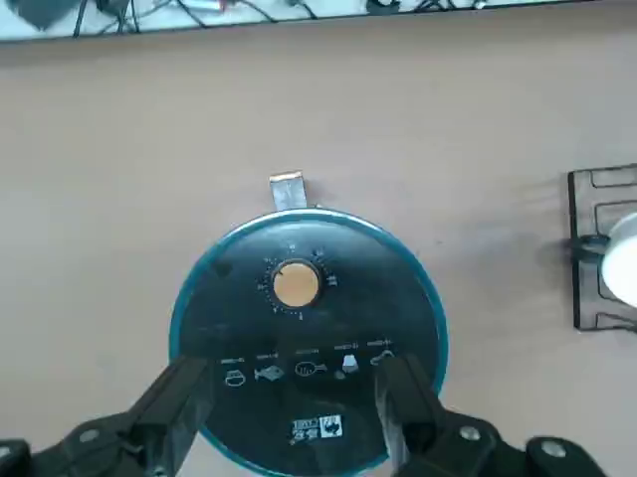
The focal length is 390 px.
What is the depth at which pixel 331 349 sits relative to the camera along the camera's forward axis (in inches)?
11.19

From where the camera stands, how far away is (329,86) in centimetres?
53.9

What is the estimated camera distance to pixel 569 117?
1.761 feet

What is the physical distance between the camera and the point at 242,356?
28.5cm

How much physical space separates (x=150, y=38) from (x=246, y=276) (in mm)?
446

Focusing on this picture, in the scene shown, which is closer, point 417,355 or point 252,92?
point 417,355

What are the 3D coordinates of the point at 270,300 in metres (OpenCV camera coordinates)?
(-0.038, 0.043, 0.283)

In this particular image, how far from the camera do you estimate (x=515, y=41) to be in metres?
0.53

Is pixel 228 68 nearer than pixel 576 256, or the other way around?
pixel 576 256

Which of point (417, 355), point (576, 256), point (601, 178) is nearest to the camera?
point (417, 355)

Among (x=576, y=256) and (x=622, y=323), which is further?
(x=622, y=323)

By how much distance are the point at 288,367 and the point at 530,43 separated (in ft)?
1.80

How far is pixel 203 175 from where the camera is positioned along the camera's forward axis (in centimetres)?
54.5

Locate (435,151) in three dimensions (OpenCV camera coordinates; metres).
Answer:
(0.160, -0.128, 0.541)

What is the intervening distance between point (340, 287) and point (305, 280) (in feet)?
0.11

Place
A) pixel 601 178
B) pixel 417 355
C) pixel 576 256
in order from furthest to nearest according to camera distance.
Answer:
pixel 601 178
pixel 576 256
pixel 417 355

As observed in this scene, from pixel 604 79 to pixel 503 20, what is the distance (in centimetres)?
16.5

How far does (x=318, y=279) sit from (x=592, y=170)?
0.49 metres

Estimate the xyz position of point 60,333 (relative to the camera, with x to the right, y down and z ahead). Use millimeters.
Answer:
(-381, 132, 556)

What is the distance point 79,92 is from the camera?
0.54 m

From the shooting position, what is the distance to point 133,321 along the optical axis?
554mm

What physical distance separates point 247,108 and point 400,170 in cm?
23.3

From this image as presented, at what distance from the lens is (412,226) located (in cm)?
54.5
